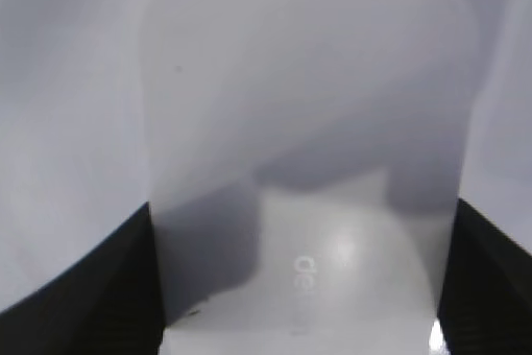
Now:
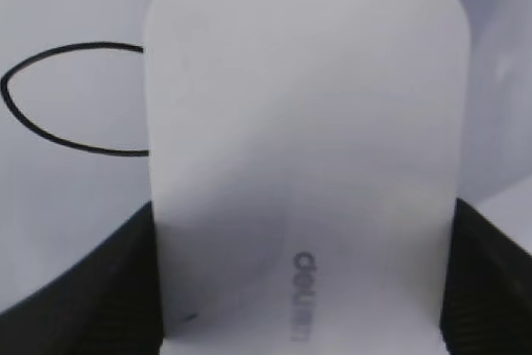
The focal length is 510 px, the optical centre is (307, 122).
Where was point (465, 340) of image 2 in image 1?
on the gripper
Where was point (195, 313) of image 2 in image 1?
moved
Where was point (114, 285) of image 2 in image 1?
on the gripper
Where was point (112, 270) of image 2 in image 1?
on the gripper
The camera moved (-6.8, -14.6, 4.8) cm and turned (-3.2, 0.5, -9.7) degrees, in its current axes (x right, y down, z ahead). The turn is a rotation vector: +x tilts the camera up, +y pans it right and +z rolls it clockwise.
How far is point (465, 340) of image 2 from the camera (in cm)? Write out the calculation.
Same point in image 1: it moves with the camera, so can't triangulate
Estimated depth: about 9.9 cm
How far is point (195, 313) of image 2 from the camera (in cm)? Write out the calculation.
Same point in image 1: it moved, so can't triangulate
Estimated depth: about 11.0 cm
